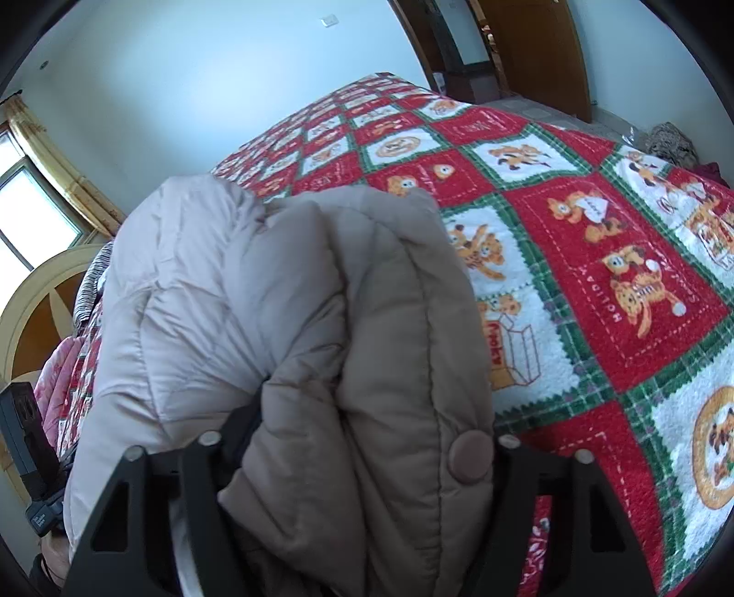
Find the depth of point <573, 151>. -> Roughly 0.158 meters
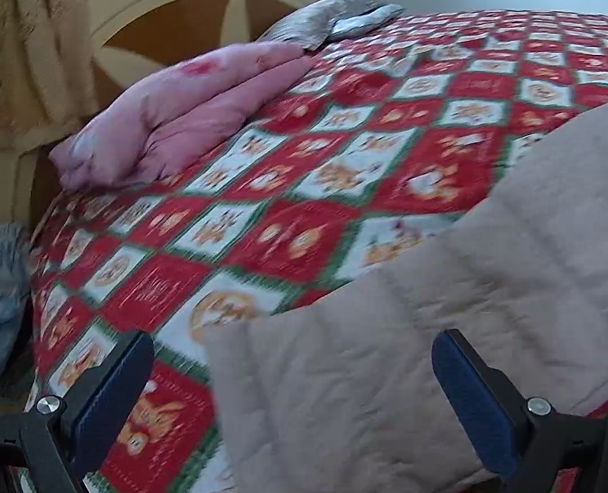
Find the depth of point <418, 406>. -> Roughly 0.143 meters
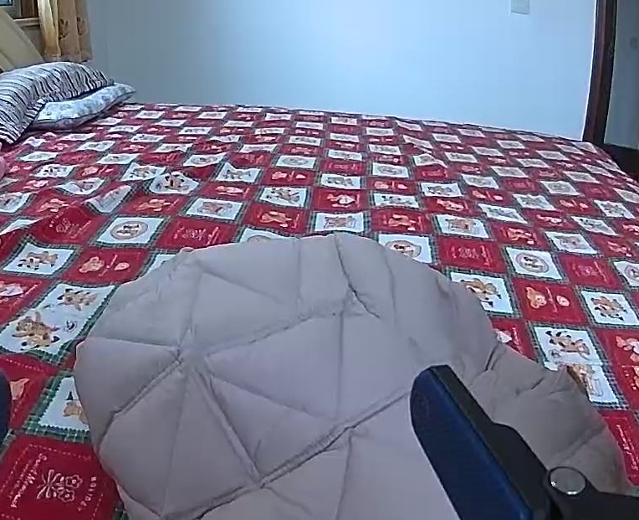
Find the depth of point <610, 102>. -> Roughly 3.842 meters
